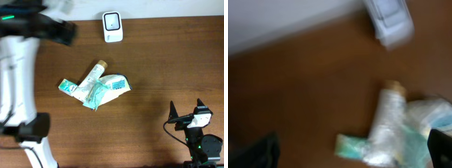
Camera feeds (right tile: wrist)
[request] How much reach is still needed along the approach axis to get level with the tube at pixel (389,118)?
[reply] ~0.233 meters
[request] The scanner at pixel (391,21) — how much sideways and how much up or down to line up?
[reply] Right 0.095 meters and up 0.047 meters
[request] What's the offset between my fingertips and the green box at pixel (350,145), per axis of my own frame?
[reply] Left 0.010 meters, down 0.246 meters and forward 0.213 meters
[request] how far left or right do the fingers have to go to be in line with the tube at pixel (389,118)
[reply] Right 0.087 meters
